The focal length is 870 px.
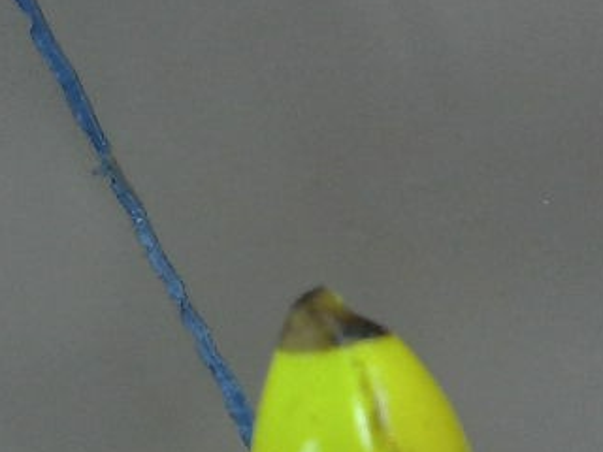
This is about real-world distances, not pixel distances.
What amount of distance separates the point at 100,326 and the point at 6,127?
91mm

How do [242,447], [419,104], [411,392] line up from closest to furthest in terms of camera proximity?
[411,392]
[419,104]
[242,447]

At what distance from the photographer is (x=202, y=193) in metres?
0.343

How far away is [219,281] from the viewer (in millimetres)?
353

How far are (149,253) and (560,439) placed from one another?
180mm

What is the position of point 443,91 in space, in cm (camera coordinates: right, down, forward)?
(5.2, -4.9, 31.5)

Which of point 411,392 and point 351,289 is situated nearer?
point 411,392

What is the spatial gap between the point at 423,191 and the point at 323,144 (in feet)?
0.137

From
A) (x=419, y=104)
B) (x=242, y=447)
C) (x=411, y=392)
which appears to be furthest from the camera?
(x=242, y=447)

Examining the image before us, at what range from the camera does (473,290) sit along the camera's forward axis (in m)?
0.336

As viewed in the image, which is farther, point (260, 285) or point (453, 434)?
point (260, 285)

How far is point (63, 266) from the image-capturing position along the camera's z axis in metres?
0.364

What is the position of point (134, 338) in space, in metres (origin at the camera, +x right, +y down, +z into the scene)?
(-0.070, 0.047, 0.368)

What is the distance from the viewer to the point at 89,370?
376 mm

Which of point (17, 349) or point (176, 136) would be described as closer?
point (176, 136)

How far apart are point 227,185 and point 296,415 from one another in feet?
0.703

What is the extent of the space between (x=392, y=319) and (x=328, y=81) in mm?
97

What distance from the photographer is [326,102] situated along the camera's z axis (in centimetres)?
32.4

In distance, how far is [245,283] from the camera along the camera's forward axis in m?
0.352

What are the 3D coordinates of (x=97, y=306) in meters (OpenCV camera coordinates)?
(-0.085, 0.033, 0.366)

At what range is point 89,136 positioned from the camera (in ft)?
1.131

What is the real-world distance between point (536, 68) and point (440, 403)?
0.203 meters

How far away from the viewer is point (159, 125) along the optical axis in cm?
33.8
